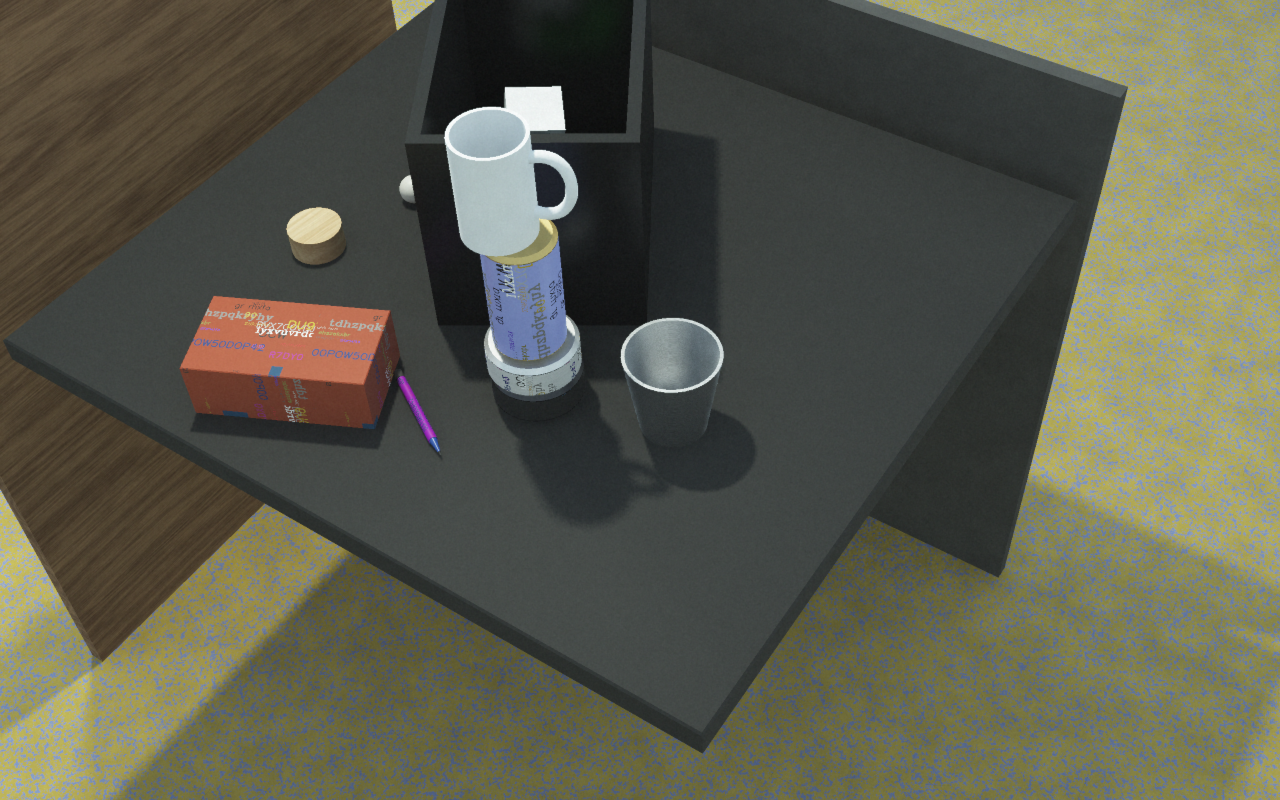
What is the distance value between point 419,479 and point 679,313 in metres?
0.30

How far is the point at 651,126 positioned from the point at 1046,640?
35.71 inches

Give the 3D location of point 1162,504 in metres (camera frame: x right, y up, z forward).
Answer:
(0.737, -0.147, 2.138)

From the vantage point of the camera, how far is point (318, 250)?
59.05 inches

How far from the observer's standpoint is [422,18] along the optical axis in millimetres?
1792

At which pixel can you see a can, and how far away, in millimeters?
[527,298], 1258 millimeters

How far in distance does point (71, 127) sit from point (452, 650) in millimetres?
823

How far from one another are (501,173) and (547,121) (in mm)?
283

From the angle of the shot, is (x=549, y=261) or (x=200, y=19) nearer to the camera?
(x=549, y=261)

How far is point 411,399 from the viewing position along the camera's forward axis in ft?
4.52

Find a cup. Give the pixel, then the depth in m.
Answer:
(672, 367), 1.356 m

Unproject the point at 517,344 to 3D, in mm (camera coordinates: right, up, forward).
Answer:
(-105, 48, 1300)

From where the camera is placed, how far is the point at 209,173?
1814 millimetres

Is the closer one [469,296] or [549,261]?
[549,261]

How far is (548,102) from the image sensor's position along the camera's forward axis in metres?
1.45

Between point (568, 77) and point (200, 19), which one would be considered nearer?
point (568, 77)

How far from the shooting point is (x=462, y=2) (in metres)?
1.52

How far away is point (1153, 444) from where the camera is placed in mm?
2211

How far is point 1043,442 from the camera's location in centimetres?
222.0
